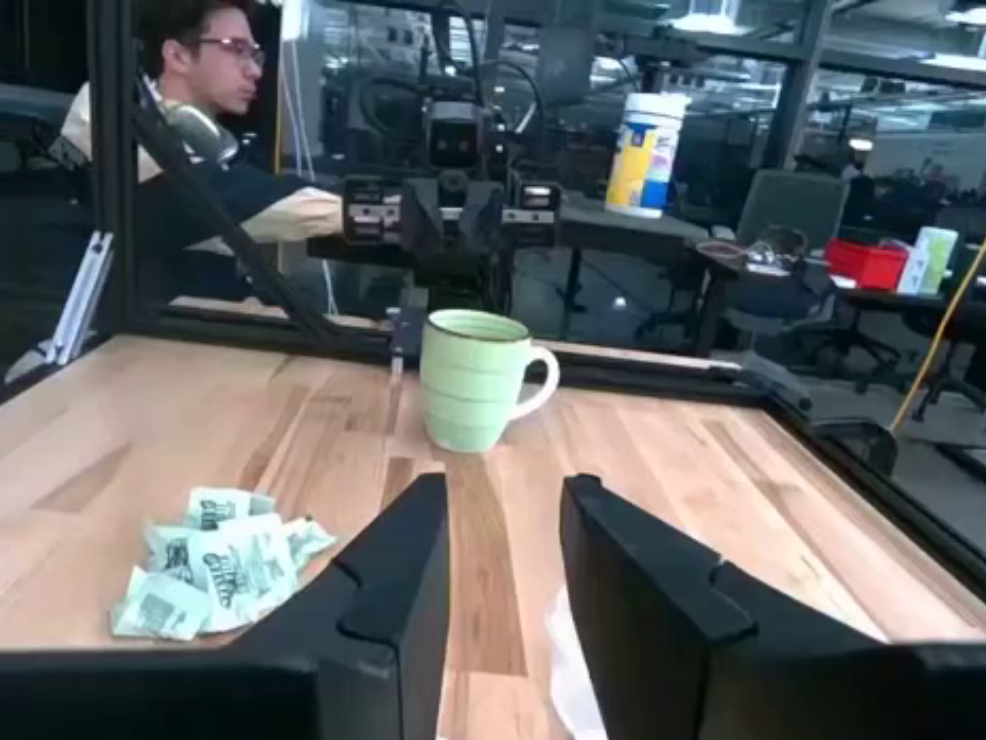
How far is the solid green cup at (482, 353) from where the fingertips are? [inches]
16.8 in.
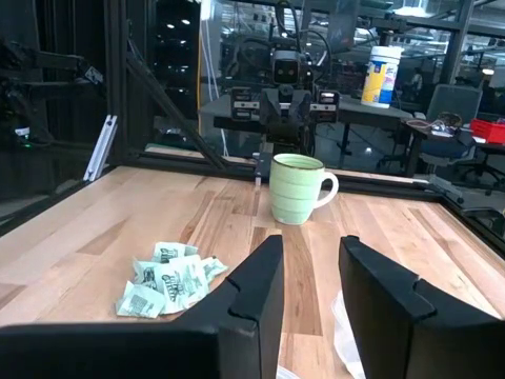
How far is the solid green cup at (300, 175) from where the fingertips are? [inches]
16.8 in.
